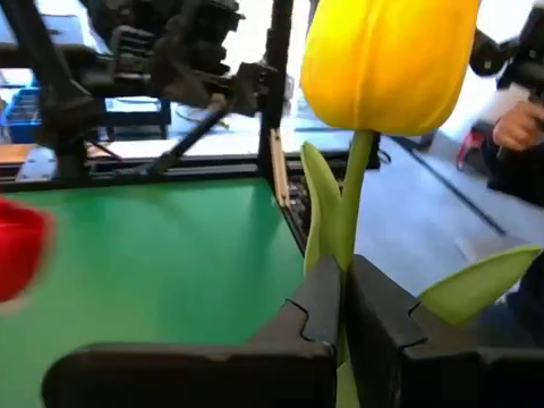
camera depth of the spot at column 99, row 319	18.9 in
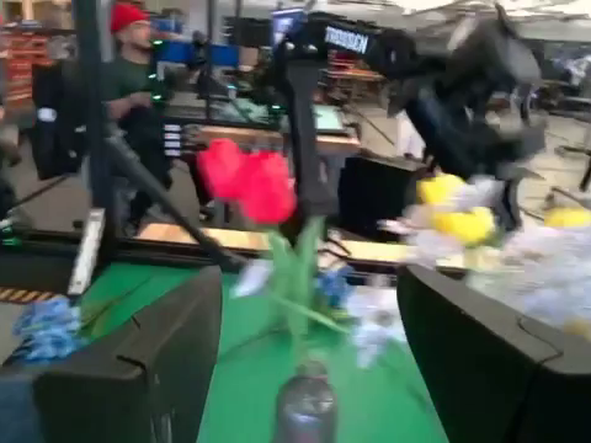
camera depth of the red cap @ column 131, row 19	80.6 in
